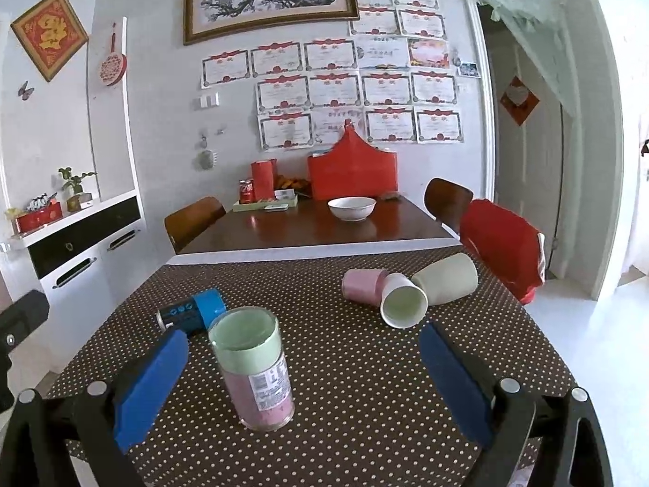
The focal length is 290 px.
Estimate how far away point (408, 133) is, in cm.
140.3
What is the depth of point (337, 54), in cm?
128.0
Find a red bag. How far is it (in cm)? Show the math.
Pixel: (352, 173)
Edges: (307, 162), (397, 156)
Apparent size = sqrt((397 - 307)**2 + (162 - 156)**2) = 90 px
Physical size ~ 42.2 cm
Depth = focal length * physical size / apparent size = 290 * 42.2 / 90 = 136.0 cm
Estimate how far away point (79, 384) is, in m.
0.324
